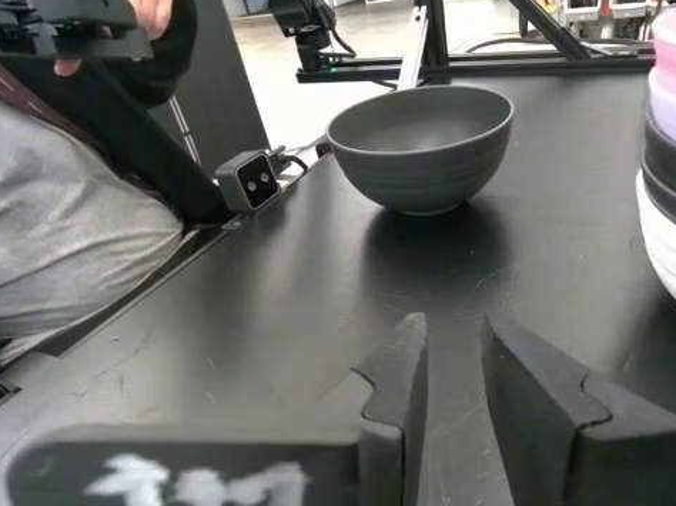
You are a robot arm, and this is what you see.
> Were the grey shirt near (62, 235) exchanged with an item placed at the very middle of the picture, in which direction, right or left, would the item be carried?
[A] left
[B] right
[A]
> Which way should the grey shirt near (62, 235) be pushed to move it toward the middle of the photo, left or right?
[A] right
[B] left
[A]
